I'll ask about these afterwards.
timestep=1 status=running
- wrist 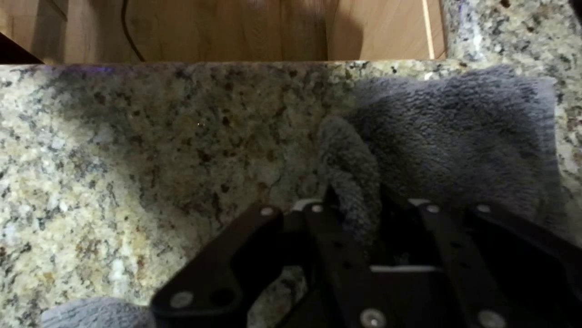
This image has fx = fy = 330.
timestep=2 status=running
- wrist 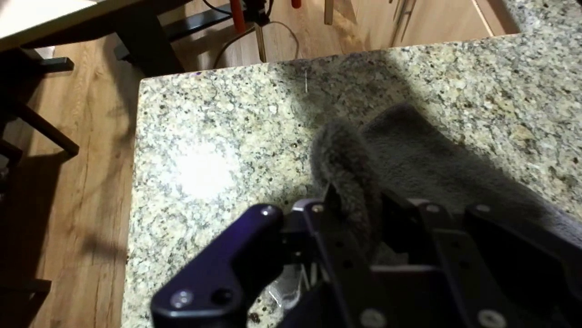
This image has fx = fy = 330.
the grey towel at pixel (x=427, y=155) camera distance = 39 cm
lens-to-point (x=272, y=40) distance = 156 cm
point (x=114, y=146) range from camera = 138 cm
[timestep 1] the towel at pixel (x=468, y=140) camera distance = 18 cm
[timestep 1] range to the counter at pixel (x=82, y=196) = 20 cm
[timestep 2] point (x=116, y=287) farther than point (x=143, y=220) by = 79 cm
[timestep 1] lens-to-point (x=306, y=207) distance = 13 cm
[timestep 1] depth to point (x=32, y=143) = 21 cm
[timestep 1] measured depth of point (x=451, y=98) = 18 cm
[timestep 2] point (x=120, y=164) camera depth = 134 cm
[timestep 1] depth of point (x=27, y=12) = 112 cm
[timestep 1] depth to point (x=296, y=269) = 20 cm
